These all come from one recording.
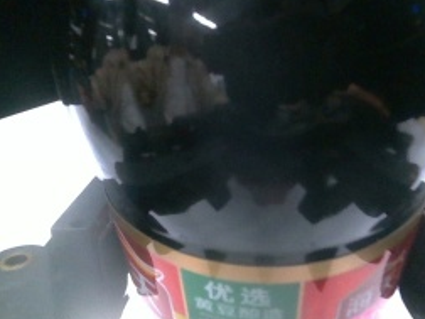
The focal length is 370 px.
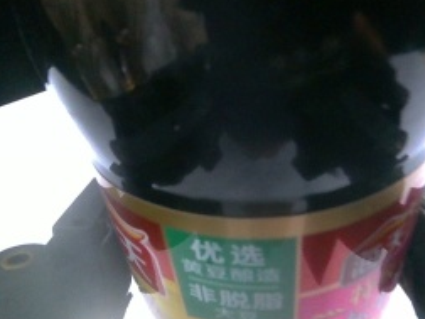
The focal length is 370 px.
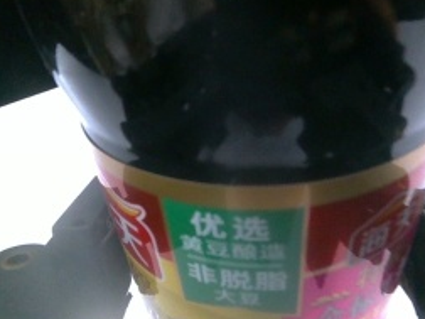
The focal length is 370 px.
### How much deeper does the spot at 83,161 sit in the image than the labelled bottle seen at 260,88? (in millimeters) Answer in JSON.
{"value_mm": 266}

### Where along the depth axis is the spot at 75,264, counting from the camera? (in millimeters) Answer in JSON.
{"value_mm": 68}

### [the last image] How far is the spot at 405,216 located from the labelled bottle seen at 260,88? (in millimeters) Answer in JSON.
{"value_mm": 27}

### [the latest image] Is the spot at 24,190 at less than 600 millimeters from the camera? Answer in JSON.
{"value": true}

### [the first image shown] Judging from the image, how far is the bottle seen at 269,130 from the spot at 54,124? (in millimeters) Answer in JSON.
{"value_mm": 392}

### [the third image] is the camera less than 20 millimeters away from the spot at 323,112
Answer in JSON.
{"value": false}

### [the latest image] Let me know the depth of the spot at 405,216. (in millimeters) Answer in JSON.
{"value_mm": 44}

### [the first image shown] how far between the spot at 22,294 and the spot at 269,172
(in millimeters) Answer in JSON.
{"value_mm": 41}

